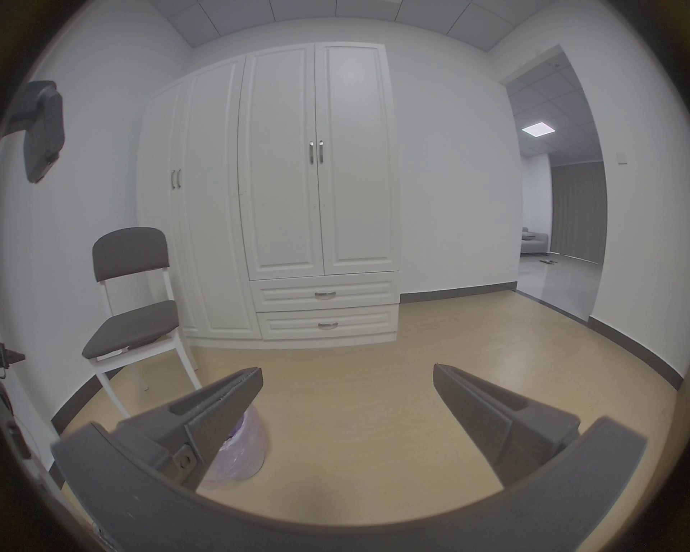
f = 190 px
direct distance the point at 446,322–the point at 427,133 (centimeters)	153
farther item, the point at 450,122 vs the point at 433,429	point at 450,122
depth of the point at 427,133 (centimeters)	125
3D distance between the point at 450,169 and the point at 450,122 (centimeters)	46
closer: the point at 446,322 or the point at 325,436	point at 325,436
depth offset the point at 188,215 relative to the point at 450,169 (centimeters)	-54
